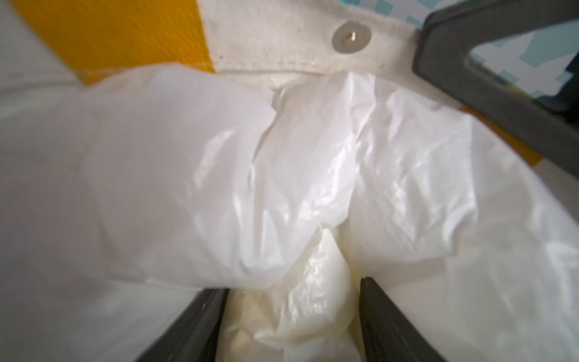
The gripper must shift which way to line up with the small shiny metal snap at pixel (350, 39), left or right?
From what I can see, right.
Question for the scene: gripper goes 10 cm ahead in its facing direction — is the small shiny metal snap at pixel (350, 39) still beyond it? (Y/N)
N
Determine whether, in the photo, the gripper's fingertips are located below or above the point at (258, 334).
In the photo, the gripper's fingertips are above the point at (258, 334).
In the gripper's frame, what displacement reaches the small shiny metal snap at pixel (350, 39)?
It's 2.8 cm to the right, 9.8 cm up and 4.6 cm forward.
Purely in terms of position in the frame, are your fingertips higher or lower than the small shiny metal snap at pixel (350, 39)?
In the frame, the fingertips appear lower than the small shiny metal snap at pixel (350, 39).
